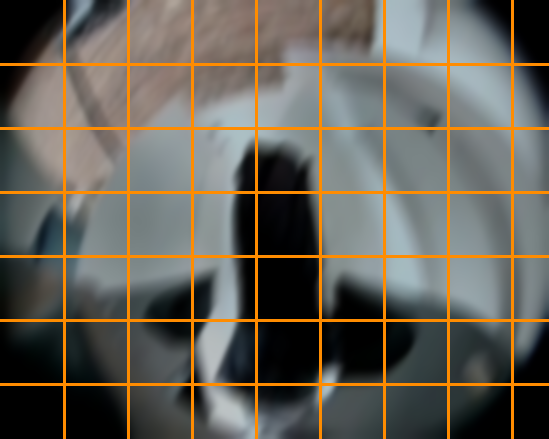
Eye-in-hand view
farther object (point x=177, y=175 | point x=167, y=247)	Point x=177, y=175.
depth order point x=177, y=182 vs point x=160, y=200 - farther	Point x=177, y=182.
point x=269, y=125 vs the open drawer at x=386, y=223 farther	Point x=269, y=125.
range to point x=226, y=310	0.115m.
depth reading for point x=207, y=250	0.142m.
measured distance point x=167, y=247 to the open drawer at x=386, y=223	0.240m.
